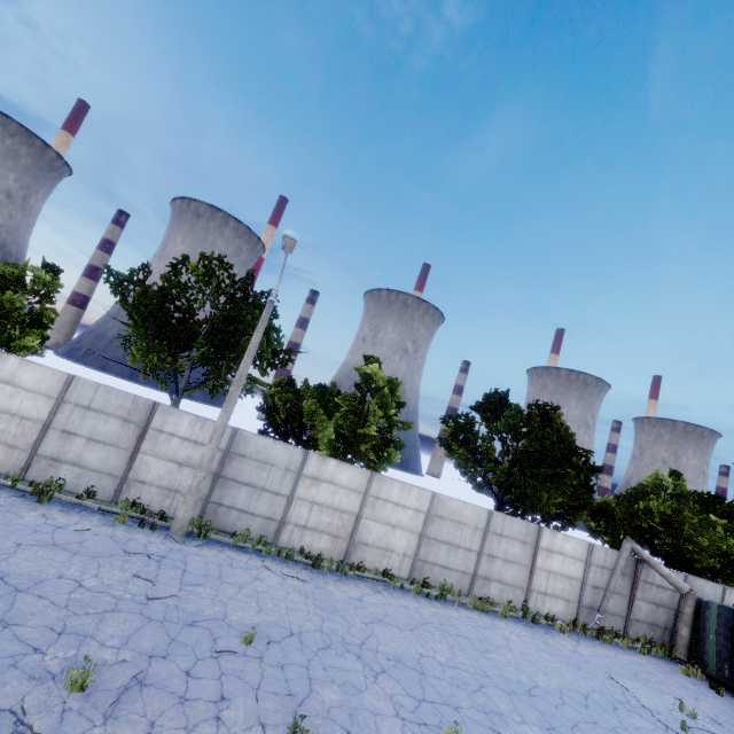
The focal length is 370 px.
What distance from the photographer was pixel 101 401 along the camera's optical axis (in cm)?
1298

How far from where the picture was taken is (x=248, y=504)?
45.6 feet

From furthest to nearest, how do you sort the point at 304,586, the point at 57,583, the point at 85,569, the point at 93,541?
the point at 304,586 > the point at 93,541 > the point at 85,569 > the point at 57,583

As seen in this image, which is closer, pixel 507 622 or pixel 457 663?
pixel 457 663

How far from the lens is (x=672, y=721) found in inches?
430

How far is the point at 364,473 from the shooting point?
15148 millimetres

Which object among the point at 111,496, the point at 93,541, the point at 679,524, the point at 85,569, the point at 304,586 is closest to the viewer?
the point at 85,569

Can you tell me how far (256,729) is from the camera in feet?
19.6

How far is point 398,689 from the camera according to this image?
8.20 m

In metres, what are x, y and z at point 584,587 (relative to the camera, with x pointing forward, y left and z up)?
(17.33, -10.26, -10.42)

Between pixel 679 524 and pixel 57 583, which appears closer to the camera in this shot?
pixel 57 583

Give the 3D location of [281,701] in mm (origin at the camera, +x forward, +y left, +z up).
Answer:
(6676, 1554, -6081)

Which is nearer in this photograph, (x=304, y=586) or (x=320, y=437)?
(x=304, y=586)

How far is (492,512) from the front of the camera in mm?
16406

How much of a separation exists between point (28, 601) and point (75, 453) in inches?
268

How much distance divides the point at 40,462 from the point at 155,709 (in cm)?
1037

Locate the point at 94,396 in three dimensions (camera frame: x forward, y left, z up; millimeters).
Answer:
(12953, 9614, -1032)

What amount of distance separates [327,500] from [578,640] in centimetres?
1193

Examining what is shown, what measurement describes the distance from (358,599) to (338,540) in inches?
112

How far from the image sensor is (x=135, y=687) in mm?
6004

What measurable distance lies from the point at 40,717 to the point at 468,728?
7664mm

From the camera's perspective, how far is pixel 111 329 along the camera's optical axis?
7712cm

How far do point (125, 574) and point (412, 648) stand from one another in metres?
7.73
